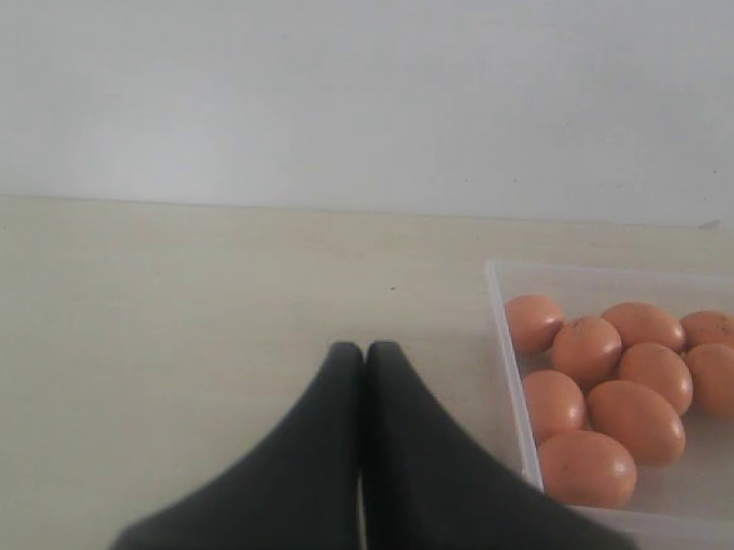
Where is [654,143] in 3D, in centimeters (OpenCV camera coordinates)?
(29.4, -13.5, 62.8)

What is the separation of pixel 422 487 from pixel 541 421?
31.1cm

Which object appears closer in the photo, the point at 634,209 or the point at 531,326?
the point at 531,326

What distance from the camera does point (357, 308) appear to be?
0.519m

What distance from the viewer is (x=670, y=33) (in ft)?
1.868

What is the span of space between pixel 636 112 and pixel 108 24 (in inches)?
21.00

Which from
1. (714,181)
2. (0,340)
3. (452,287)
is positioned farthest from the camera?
(714,181)

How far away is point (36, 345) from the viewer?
47.2 centimetres

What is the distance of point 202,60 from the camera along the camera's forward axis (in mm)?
619

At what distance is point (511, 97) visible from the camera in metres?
0.614

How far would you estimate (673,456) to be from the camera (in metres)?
0.351

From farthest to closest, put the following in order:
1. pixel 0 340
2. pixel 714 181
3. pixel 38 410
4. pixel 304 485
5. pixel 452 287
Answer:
1. pixel 714 181
2. pixel 452 287
3. pixel 0 340
4. pixel 38 410
5. pixel 304 485

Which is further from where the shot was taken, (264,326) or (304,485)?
(264,326)

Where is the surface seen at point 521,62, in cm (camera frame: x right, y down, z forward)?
(15.1, -20.8, 59.4)

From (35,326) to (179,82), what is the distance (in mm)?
287

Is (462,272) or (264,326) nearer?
(264,326)

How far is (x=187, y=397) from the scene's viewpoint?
0.427 meters

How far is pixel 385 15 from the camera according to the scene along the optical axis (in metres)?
0.579

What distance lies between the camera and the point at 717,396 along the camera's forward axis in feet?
1.275

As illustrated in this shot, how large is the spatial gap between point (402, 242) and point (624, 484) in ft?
1.165

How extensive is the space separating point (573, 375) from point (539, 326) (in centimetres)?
4.4

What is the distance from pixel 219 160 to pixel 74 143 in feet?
0.530

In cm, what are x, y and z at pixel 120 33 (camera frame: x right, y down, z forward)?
(-24.6, -24.2, 61.2)
